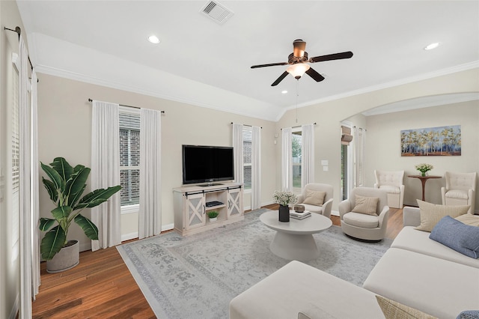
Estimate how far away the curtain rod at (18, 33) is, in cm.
158.6
